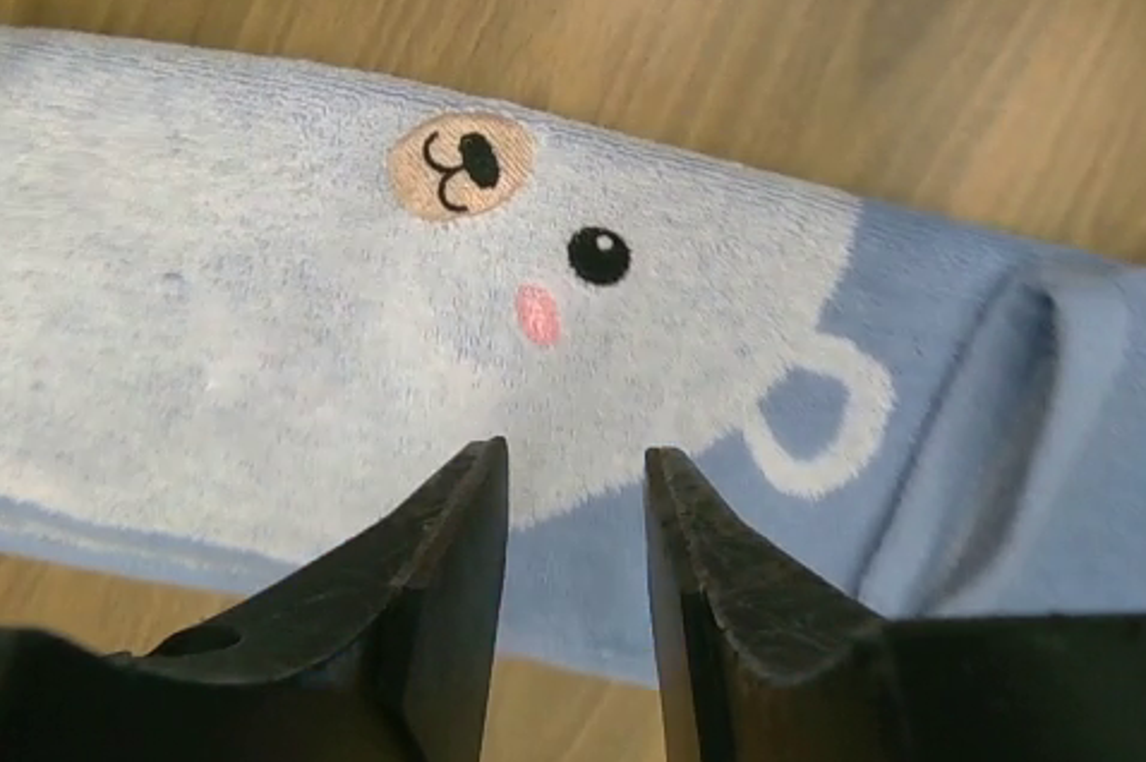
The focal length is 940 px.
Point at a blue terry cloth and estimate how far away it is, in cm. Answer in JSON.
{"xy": [202, 298], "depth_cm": 21.5}
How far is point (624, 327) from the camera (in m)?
0.21
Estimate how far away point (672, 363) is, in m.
0.21
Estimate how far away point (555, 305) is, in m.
0.21
